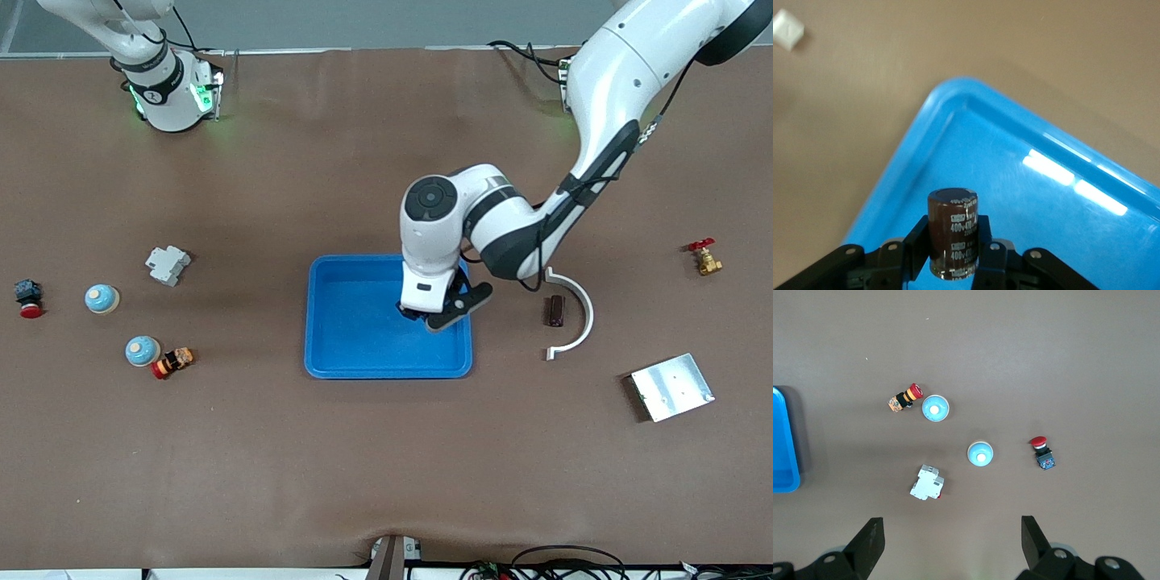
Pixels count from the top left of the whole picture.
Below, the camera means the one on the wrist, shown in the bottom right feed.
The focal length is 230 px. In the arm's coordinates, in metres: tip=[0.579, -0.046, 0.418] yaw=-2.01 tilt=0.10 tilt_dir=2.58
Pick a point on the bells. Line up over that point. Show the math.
Bells: pixel (979, 453)
Where the gripper would land: (963, 422)
Gap right in the image ~ 0.038 m
Gap up in the image ~ -0.068 m
Image right, in the arm's axes = (cos(yaw), sin(yaw)) = (cos(-2.01), sin(-2.01)) = (-0.425, -0.905)
Image up, in the arm's axes = (-sin(yaw), cos(yaw)) = (0.905, -0.425)
Move = gap right * image right + gap up * image up = 0.038 * (-0.425, -0.905) + (-0.068) * (0.905, -0.425) = (-0.078, -0.005) m
Goal = tip + move = (0.579, -0.046) + (-0.078, -0.005) = (0.501, -0.051) m
Distance to move = sqrt((-0.078)**2 + (-0.005)**2) = 0.078 m
Lined up before moving (within 0.02 m)? 0.078 >= 0.02, so no
